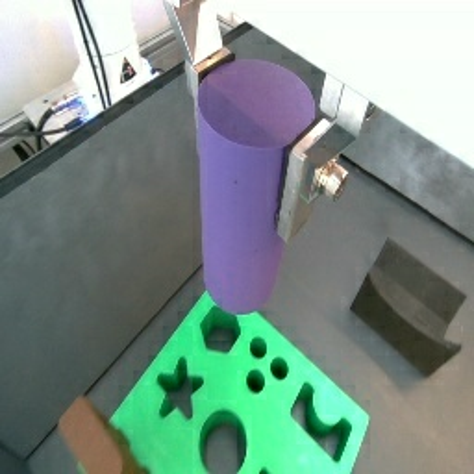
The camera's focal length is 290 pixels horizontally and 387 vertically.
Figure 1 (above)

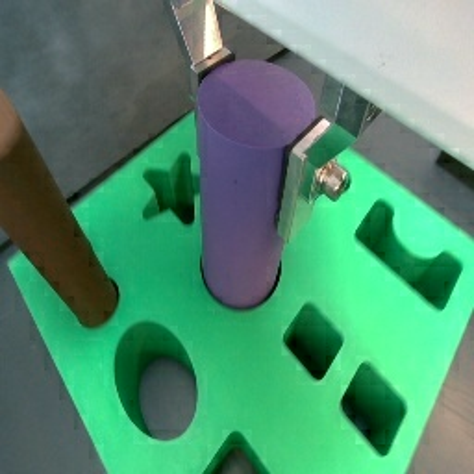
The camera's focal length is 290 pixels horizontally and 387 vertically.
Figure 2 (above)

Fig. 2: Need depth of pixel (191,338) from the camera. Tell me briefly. Pixel (191,338) lies at roughly 17 centimeters from the camera.
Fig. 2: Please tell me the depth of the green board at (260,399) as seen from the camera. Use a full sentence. The photo places the green board at (260,399) at a depth of 15 centimeters.
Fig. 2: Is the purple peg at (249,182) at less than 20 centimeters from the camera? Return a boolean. True
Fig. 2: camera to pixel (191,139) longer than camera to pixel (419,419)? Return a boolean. True
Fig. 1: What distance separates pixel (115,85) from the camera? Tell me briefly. From the lens, pixel (115,85) is about 54 centimeters away.
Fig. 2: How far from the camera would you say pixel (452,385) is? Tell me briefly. In camera coordinates, pixel (452,385) has a depth of 20 centimeters.
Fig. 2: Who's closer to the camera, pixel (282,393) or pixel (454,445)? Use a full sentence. Of pixel (282,393) and pixel (454,445), nearest the camera position is pixel (282,393).
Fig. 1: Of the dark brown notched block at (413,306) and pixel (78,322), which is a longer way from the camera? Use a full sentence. Between pixel (78,322) and the dark brown notched block at (413,306), the one that lies farther from the camera is the dark brown notched block at (413,306).
